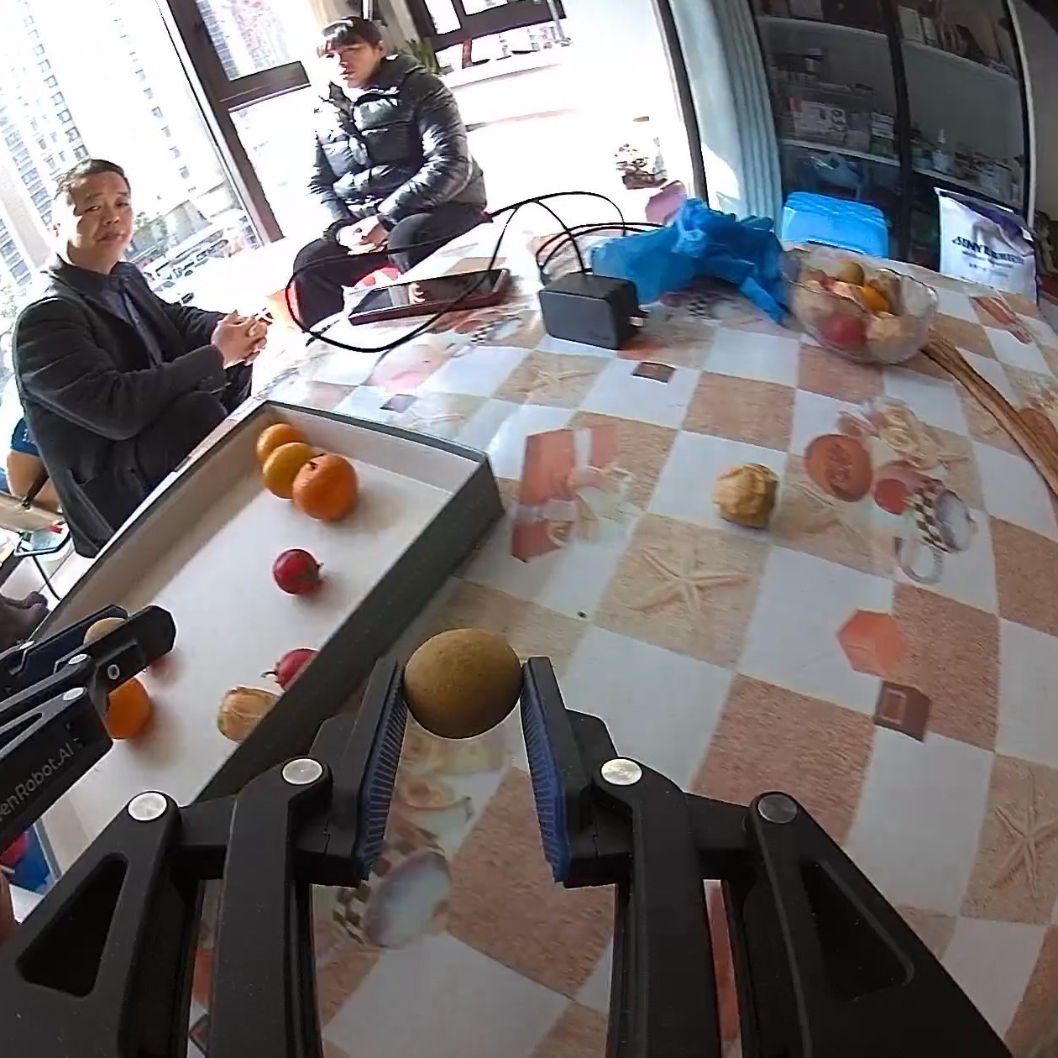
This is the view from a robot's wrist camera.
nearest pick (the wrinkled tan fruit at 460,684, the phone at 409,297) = The wrinkled tan fruit.
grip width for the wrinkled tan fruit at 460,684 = 26mm.
